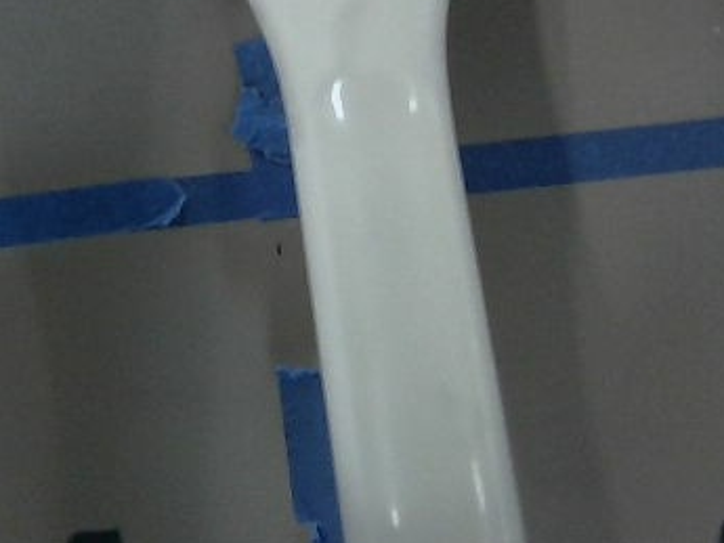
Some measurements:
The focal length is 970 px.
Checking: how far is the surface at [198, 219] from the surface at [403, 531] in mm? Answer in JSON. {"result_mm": 77}
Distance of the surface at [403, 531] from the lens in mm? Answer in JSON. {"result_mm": 152}
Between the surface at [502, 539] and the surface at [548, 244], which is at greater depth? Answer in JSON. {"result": "surface at [548, 244]"}
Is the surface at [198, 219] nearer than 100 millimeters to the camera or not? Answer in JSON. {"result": false}
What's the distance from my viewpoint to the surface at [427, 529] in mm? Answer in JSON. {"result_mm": 152}
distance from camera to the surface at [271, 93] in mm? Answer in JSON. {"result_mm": 188}
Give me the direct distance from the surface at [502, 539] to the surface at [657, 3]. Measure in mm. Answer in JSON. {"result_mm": 105}
